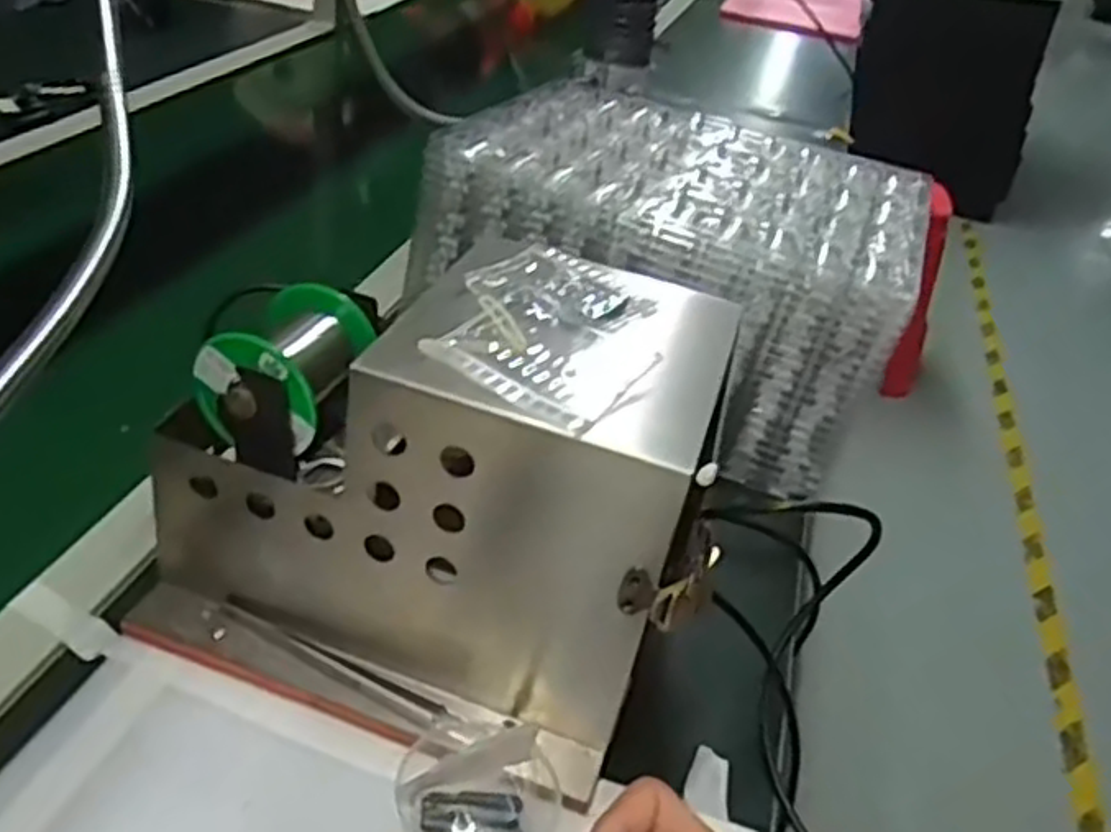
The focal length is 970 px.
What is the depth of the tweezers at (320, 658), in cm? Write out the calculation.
Edge pixels: (215, 609), (442, 723)
True size parallel to the image plane ≈ 12.2 cm
Size in the image = √((442 − 215)² + (723 − 609)²) = 254 px
Depth = focal length × true size / size in the image = 970 × 12.2 / 254 = 46.6 cm
